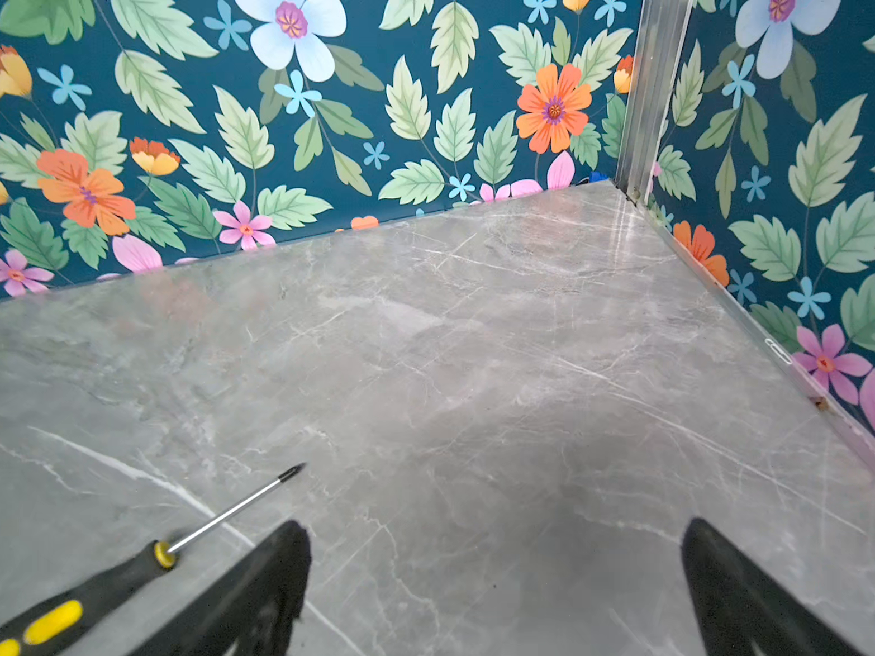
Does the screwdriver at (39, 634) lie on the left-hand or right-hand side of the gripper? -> Looks like left.
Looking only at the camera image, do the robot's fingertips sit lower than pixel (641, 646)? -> No.
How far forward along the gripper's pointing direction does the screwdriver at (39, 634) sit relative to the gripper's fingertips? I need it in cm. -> Around 3.9 cm to go.
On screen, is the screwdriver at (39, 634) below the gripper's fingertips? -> Yes.
